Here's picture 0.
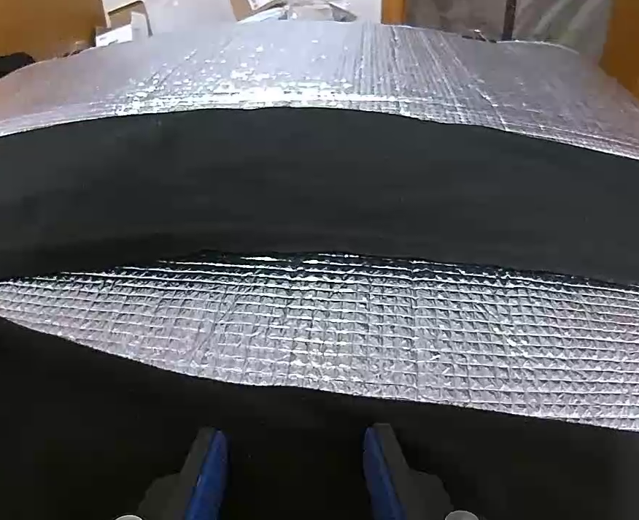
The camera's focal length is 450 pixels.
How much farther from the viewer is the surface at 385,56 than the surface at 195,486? 32.2 centimeters
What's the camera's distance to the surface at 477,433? 12.2 centimeters
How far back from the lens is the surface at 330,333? 15.3 centimeters
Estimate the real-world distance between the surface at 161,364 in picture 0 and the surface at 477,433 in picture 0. 10.6 centimeters
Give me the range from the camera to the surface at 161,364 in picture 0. 14.6 centimeters
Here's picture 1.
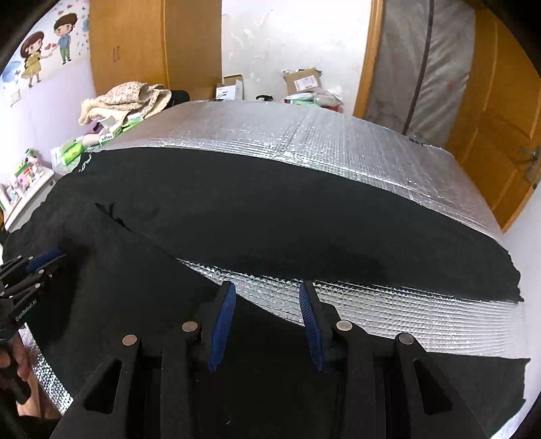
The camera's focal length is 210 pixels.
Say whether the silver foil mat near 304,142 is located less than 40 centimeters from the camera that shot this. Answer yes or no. yes
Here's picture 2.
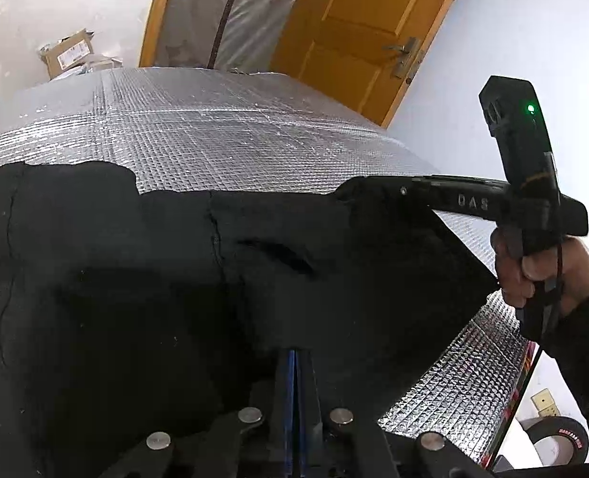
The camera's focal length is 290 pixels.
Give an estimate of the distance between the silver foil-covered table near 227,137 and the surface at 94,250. 20.7 centimeters
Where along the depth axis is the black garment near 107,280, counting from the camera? 10.3 centimeters
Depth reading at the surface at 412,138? 99.3 centimeters
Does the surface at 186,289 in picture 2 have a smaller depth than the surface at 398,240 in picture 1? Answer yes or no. yes
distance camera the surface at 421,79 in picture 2 89.4 centimeters
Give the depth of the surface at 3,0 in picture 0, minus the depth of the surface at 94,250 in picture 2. 73.4 centimeters
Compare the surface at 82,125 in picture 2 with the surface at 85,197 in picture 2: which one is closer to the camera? the surface at 85,197 in picture 2
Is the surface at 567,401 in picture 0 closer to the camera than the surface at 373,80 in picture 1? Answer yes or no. yes
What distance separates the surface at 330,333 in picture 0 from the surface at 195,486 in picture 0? 7.9 centimeters
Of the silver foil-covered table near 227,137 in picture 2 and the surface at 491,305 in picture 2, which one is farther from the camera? the silver foil-covered table near 227,137 in picture 2
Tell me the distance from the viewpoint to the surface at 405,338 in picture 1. 6.3 centimeters
